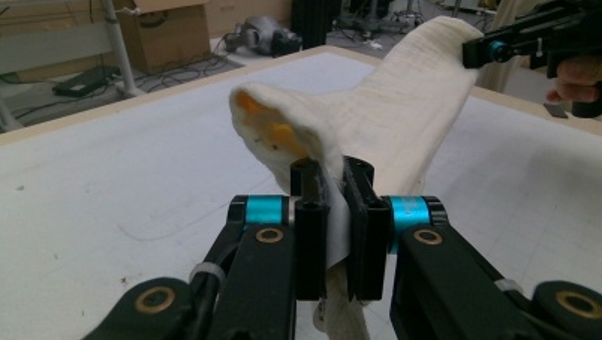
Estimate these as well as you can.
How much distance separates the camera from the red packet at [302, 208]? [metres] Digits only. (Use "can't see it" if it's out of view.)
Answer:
can't see it
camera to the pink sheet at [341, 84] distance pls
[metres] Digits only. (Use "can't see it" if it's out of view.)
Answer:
can't see it
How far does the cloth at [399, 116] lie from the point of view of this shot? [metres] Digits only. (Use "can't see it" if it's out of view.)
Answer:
0.201
